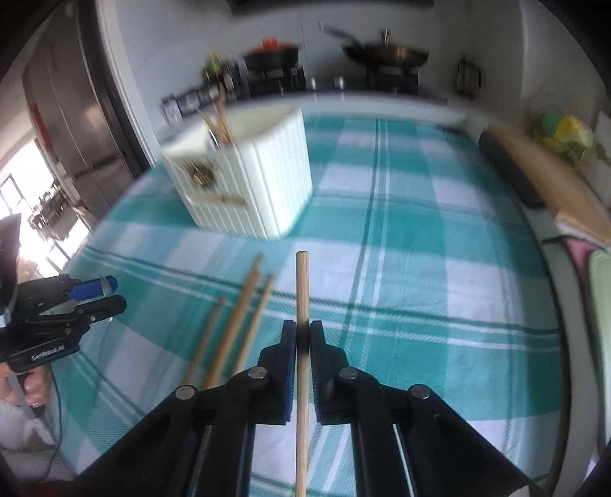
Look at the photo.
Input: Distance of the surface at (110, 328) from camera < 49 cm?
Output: yep
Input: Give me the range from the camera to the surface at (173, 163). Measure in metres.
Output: 0.227 m
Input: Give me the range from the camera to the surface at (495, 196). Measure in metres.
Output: 0.282 m
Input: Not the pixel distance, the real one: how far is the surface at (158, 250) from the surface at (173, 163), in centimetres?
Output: 14.2 cm
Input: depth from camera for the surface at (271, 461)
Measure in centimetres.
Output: 13.7 cm
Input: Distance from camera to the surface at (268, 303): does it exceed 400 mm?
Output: nope
